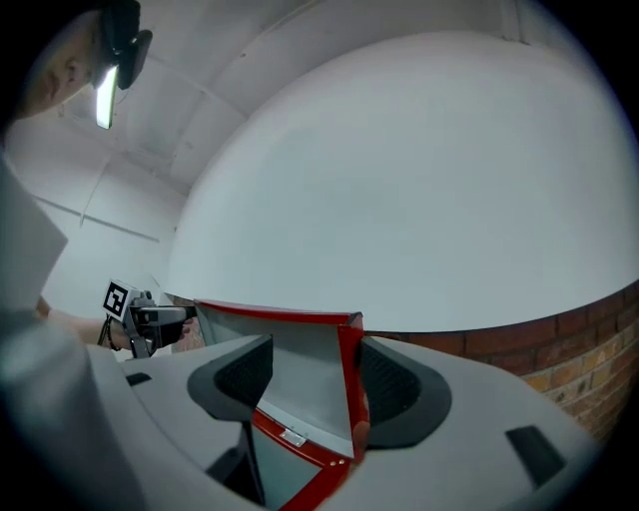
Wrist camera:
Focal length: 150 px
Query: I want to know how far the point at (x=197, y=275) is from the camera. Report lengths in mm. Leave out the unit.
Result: 614
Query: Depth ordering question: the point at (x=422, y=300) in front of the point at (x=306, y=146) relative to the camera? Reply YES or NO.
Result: YES.
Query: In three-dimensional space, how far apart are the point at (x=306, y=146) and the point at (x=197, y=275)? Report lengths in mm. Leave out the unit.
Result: 729
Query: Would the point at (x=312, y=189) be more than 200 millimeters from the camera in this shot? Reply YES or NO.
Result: YES.
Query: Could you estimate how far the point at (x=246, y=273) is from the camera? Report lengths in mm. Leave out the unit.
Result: 371
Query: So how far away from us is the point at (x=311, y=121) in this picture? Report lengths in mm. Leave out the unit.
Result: 420
